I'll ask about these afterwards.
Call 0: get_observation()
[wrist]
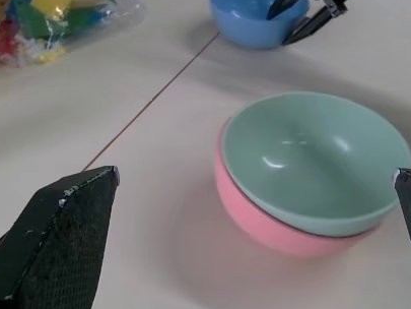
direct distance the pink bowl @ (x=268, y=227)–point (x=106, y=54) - 32.7 cm
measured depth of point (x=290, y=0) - 45.3 cm
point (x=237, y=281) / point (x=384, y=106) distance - 26.4 cm
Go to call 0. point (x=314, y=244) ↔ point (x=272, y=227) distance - 2.8 cm
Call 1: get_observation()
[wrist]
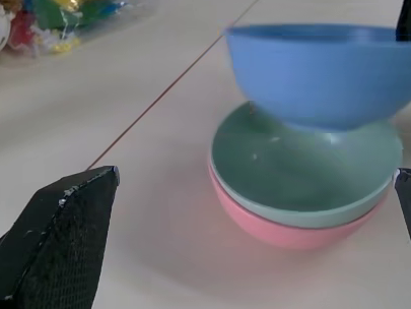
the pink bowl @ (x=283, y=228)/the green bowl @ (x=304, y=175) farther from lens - The green bowl
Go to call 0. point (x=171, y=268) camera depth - 27.4 cm
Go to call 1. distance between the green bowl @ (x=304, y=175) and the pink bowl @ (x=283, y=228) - 8.4 cm
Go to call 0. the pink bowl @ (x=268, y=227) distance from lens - 24.6 cm
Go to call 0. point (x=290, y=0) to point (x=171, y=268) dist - 33.4 cm
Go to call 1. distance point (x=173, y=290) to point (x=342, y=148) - 16.6 cm
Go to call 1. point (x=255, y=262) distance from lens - 26.9 cm
